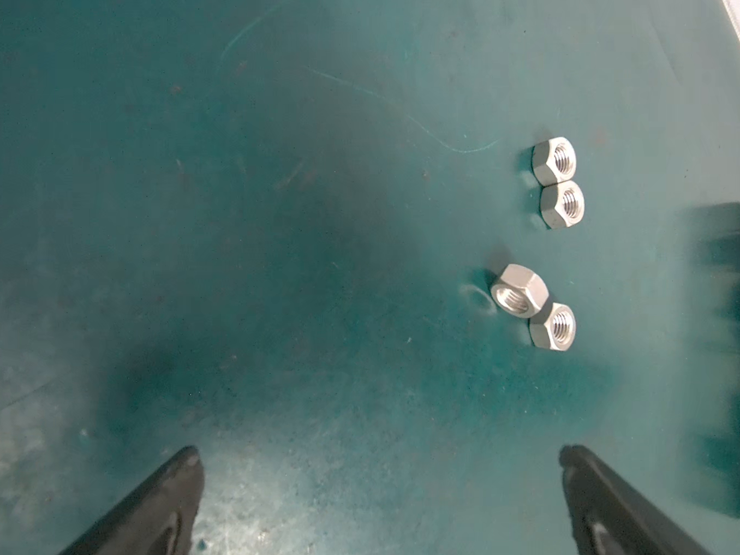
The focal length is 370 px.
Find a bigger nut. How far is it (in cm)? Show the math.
Location: (519, 289)
Endpoints: (506, 311), (535, 273)
Size in the image = √((535 − 506)² + (311 − 273)²) = 48 px
True size ≈ 2.3 cm
Depth = focal length × true size ÷ size in the image = 370 × 2.3 ÷ 48 = 17.7 cm
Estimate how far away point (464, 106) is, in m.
0.19
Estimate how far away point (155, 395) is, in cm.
11.5
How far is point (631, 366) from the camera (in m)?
0.25
